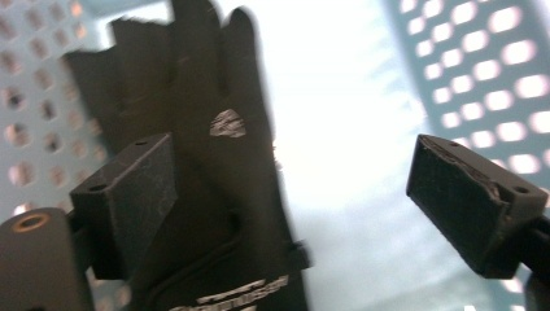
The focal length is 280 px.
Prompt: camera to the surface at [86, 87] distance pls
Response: About 14.2 cm

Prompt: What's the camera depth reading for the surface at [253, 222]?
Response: About 13.6 cm

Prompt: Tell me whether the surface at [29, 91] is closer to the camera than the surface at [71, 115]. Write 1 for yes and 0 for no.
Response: 1

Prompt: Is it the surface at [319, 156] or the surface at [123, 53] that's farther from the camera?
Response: The surface at [319, 156]

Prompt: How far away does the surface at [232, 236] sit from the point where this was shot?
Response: About 13.3 cm

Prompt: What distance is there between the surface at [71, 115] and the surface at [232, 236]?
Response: About 9.9 cm

